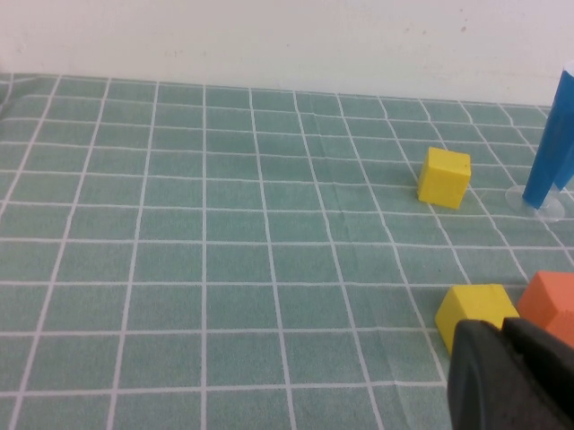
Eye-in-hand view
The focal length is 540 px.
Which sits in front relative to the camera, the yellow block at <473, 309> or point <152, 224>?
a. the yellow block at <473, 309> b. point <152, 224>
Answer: a. the yellow block at <473, 309>
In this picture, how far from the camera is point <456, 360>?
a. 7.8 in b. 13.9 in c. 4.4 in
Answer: c. 4.4 in
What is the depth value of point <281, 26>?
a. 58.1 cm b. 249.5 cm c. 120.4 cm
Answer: a. 58.1 cm
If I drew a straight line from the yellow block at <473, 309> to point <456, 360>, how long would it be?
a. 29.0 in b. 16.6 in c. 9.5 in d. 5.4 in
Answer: c. 9.5 in
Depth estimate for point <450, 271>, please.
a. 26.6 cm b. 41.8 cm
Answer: b. 41.8 cm
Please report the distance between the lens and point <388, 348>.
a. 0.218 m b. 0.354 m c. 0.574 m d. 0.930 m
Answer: b. 0.354 m
